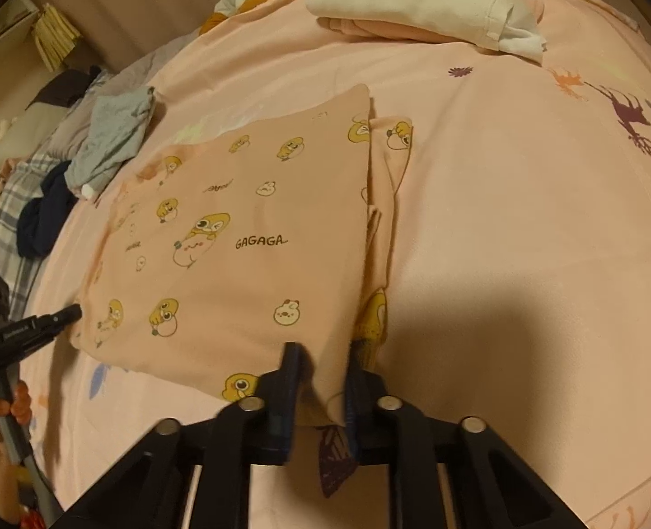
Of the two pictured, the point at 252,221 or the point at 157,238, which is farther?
the point at 157,238

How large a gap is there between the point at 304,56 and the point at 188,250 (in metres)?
0.33

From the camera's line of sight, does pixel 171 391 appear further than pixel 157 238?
No

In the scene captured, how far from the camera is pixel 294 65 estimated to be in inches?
12.20

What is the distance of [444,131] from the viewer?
0.15 m

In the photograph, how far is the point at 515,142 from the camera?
13.1 cm

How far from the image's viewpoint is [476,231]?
0.394ft

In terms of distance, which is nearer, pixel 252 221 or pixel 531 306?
pixel 531 306

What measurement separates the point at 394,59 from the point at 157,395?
1.179ft

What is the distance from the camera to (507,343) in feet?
0.31

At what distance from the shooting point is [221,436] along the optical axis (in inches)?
2.32

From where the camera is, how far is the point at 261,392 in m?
0.08

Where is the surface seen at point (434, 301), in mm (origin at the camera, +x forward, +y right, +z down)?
(113, 47, 16)

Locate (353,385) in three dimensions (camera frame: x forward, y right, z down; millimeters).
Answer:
(86, 9, 40)

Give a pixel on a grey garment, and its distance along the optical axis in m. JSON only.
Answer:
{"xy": [115, 133], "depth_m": 0.404}

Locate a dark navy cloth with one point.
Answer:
(45, 217)

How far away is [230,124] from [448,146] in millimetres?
246

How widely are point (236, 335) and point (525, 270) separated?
14.0cm

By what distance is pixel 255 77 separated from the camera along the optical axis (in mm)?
342
